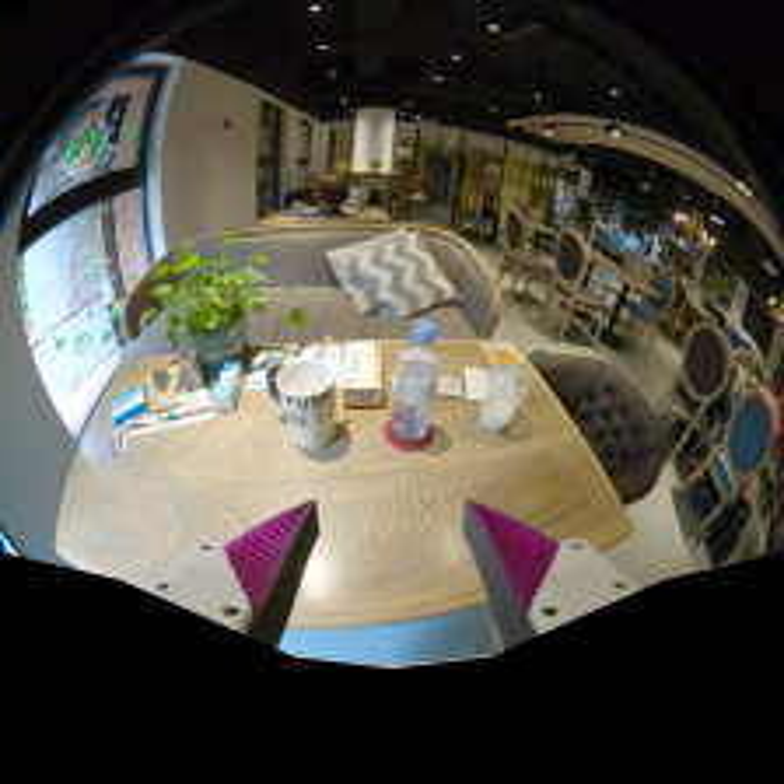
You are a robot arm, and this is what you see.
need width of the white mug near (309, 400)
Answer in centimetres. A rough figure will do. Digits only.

8

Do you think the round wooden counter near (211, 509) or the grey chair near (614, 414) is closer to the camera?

round wooden counter

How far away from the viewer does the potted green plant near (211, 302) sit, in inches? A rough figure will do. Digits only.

20

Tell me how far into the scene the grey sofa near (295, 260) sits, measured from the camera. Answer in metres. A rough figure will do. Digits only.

1.42

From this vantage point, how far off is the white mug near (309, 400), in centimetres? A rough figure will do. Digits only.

42

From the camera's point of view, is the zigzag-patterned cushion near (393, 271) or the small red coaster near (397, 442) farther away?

zigzag-patterned cushion

